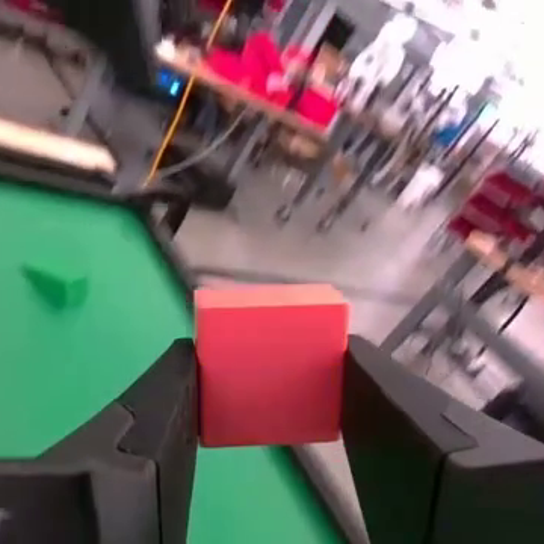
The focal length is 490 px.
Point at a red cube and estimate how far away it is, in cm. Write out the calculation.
Pixel: (272, 363)
Edges: (272, 284), (272, 443)
Span in pixels = 443 − 284 = 159 px
Real span ≈ 3.2 cm
Depth = focal length × real span ÷ span in pixels = 490 × 3.2 ÷ 159 = 9.9 cm
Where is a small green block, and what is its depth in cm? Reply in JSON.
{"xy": [55, 283], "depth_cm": 44.2}
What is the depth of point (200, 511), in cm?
35.0
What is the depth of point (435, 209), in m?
4.575
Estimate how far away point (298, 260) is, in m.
3.160
